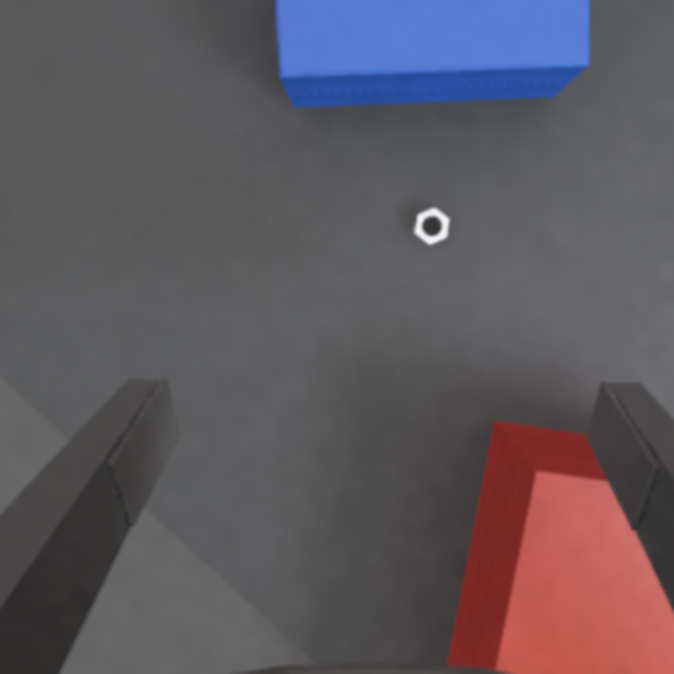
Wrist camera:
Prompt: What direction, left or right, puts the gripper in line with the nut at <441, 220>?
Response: Right for the nut at <441, 220>.

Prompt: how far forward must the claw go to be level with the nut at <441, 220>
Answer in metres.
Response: Roughly 0.069 metres ahead of the tips.

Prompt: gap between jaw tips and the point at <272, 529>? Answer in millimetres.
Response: 91 millimetres in a straight line.

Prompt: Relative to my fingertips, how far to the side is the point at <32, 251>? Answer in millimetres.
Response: Something like 112 millimetres to the left.

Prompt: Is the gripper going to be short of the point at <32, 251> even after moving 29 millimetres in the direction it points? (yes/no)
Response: Yes.

